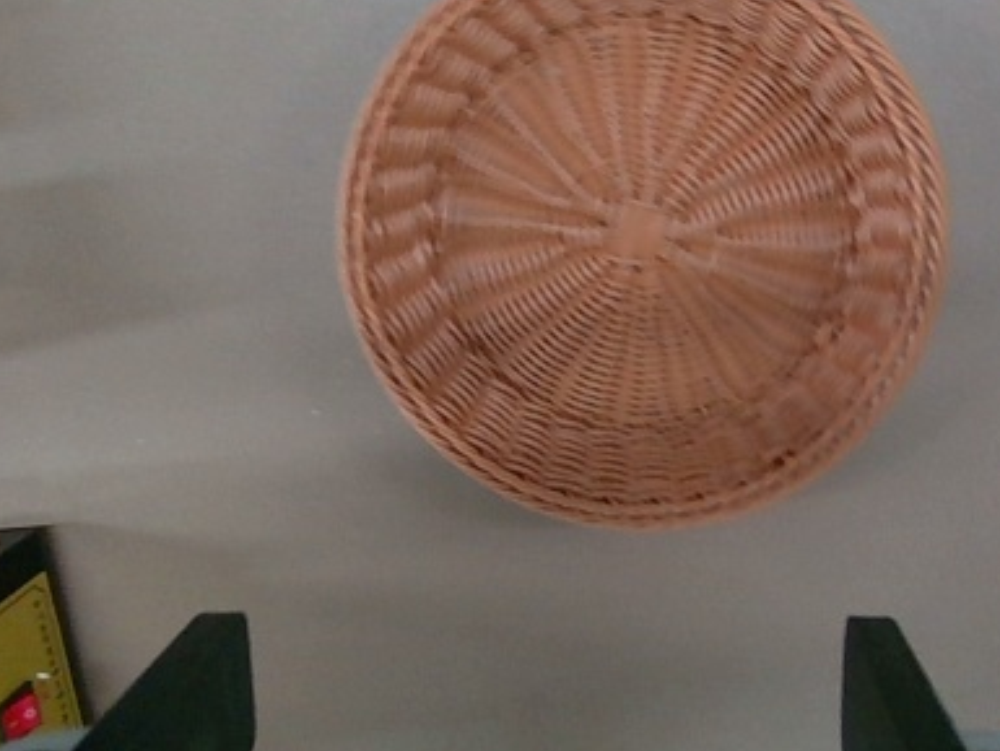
Pointing the fingers straight at the round reddish-brown basket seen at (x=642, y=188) calls for a shift of 2.1 cm to the right and 5.3 cm up.
Along the tool axis, the round reddish-brown basket sits beyond the tool tip by 37.5 cm.
